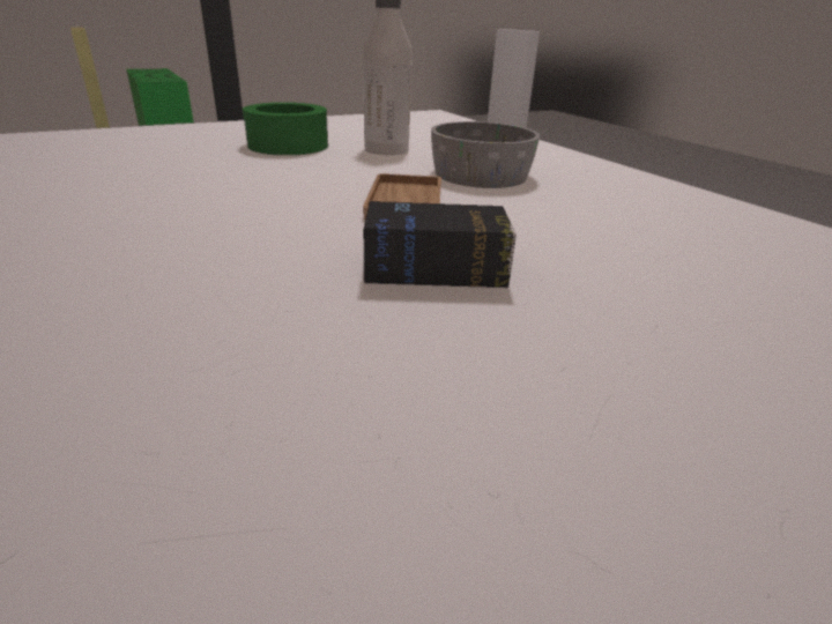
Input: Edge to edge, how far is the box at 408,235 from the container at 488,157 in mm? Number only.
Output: 175
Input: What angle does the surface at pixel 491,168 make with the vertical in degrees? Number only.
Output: 10
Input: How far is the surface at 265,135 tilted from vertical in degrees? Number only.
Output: 0
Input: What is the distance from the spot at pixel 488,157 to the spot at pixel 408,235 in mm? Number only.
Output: 246
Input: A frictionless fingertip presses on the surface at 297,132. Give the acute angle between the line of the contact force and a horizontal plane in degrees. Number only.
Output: 0
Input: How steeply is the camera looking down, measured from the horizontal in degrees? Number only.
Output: 30
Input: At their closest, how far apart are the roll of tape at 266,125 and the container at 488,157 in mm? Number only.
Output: 157
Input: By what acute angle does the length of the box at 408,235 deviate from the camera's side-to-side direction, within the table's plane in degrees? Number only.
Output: 0
